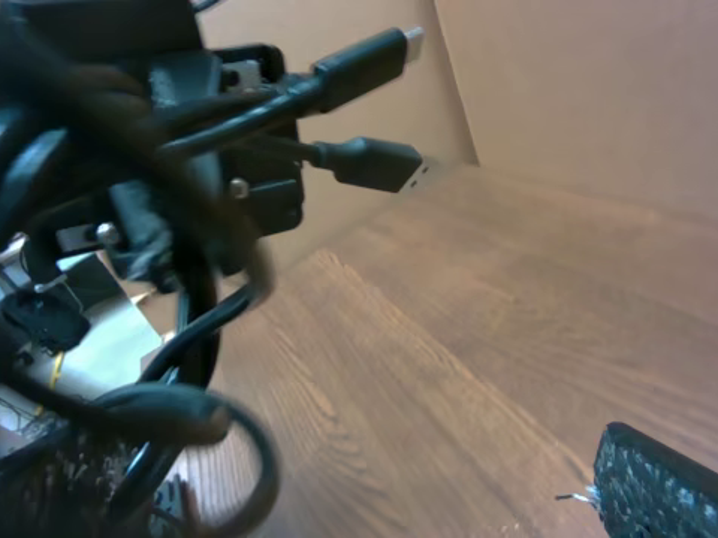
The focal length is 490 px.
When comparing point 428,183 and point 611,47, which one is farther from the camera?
point 428,183

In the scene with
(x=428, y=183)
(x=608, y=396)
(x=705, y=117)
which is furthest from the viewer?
(x=428, y=183)

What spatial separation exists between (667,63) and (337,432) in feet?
1.95

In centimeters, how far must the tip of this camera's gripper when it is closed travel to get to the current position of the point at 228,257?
4.9

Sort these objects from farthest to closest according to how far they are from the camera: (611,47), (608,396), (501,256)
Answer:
1. (501,256)
2. (611,47)
3. (608,396)

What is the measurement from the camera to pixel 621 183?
73.4 cm

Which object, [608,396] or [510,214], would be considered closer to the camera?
[608,396]

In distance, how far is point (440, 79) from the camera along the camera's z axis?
3.402 ft

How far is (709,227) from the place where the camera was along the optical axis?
24.33 inches

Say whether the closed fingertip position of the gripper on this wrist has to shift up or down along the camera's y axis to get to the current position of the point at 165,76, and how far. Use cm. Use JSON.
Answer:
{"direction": "up", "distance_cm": 9.5}

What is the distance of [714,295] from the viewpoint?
20.80 inches

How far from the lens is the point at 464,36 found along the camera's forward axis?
0.89 m

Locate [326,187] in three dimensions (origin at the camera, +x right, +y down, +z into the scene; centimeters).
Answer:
(-6.7, -17.2, 102.7)

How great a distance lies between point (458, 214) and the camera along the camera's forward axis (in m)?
0.92

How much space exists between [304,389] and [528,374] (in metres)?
0.30

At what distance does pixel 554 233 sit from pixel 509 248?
7.1 centimetres

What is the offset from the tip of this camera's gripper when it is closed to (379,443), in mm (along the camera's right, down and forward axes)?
(23, 161, 451)

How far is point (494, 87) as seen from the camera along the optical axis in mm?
887

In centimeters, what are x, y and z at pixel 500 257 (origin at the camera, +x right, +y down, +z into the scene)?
(21.9, -1.7, 75.0)

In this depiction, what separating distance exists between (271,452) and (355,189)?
61.1cm

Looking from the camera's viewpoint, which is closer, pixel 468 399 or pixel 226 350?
pixel 468 399

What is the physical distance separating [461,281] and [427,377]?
0.19 m

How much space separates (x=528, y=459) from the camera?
1.502 feet

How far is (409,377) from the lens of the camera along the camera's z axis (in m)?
0.61

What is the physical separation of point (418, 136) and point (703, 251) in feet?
2.04

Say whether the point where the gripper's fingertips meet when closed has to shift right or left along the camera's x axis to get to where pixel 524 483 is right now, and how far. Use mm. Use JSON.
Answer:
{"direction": "right", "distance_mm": 151}

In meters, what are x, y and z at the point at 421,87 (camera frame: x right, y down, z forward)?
(0.133, -0.387, 1.030)
